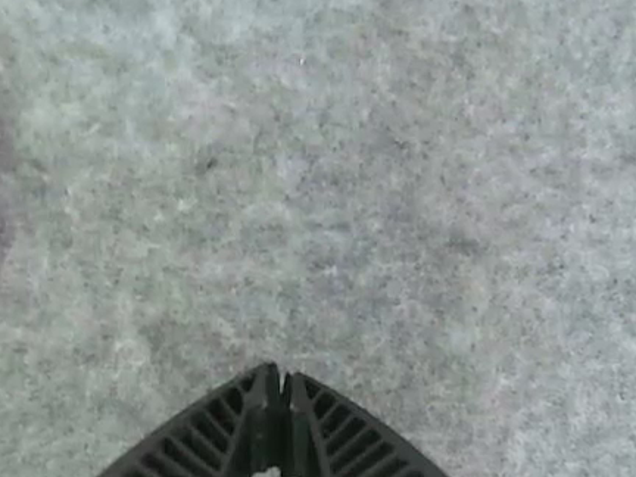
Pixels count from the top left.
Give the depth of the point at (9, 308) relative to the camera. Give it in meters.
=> about 0.135 m
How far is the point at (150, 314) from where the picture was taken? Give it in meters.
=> about 0.141 m
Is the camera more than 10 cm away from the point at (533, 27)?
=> yes
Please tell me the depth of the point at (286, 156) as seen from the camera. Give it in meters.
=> about 0.156 m
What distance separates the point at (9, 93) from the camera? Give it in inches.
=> about 5.7 in
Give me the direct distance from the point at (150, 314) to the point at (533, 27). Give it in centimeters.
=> about 12.4 cm
